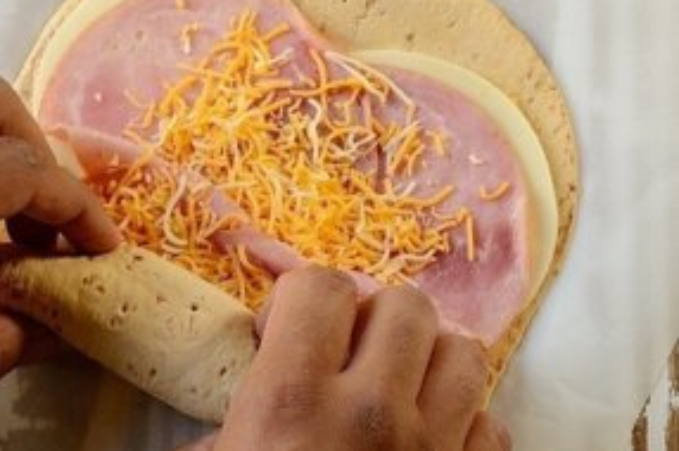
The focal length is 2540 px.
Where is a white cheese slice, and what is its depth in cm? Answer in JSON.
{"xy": [509, 131], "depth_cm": 90.4}
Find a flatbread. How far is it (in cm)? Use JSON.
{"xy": [352, 22], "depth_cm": 92.1}
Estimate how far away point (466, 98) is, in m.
0.90
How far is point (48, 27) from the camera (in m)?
0.93
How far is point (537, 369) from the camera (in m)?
0.90
